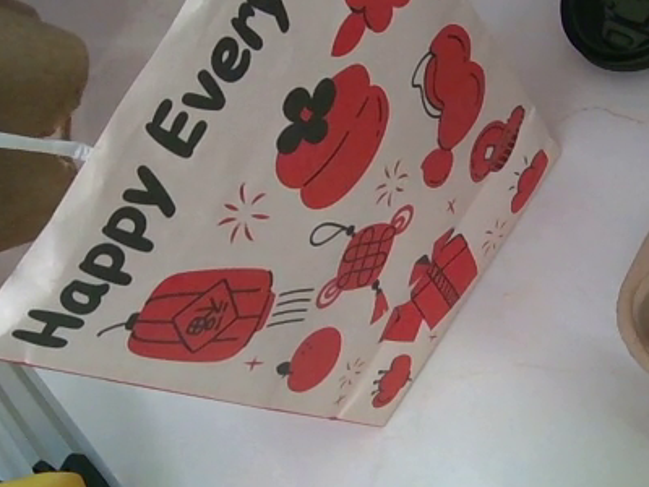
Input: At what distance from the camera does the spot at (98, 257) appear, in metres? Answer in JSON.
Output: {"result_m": 0.200}
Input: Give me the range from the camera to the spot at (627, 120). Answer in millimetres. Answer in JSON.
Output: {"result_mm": 374}
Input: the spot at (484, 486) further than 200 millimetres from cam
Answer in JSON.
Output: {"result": true}
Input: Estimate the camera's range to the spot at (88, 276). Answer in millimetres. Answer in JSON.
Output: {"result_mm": 201}
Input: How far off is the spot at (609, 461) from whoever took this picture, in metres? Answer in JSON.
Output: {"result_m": 0.315}
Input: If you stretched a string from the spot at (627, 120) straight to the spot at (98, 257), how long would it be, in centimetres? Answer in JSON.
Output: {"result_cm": 31.6}
